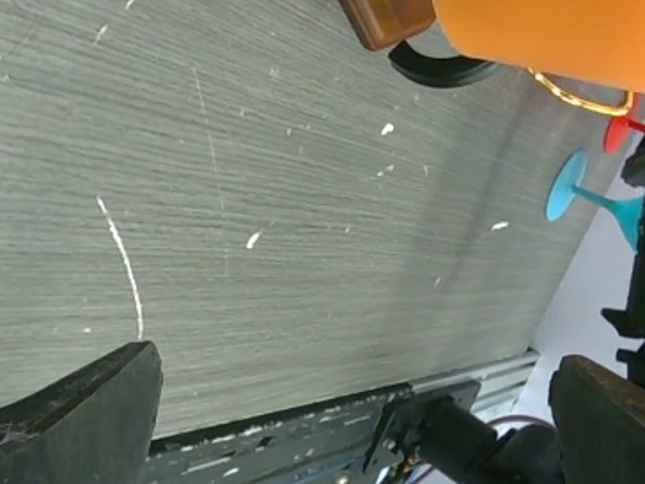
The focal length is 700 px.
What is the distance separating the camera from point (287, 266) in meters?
0.385

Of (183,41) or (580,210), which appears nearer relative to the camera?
(183,41)

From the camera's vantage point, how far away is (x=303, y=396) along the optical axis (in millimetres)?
464

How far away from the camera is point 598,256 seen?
2.828 feet

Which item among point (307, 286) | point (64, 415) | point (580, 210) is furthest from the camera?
point (580, 210)

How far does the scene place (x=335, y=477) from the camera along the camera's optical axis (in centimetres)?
55.9

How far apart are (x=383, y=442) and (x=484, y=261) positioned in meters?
0.181

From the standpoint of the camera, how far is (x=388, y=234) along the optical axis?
0.454 metres

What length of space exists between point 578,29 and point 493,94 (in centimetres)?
34.6

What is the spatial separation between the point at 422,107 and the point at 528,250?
0.320 meters

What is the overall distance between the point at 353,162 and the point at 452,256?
0.192 metres

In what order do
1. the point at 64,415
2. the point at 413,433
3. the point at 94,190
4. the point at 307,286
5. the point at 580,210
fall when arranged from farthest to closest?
the point at 580,210 > the point at 413,433 > the point at 307,286 > the point at 94,190 > the point at 64,415

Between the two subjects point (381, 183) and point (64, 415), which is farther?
point (381, 183)

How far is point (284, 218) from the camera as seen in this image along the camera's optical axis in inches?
14.26

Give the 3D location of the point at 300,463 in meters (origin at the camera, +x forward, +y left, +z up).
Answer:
(0.505, 0.016, -0.163)

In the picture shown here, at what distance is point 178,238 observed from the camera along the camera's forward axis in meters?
0.311

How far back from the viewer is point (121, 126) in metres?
0.264

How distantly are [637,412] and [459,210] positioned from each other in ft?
1.394

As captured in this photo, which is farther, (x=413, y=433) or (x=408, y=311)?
(x=413, y=433)

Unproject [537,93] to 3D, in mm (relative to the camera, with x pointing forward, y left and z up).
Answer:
(534, -167, 115)

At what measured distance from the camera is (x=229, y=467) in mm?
432

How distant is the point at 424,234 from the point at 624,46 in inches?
13.93

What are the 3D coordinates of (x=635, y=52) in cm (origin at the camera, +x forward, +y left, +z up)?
(14.1, -6.4, 3.9)
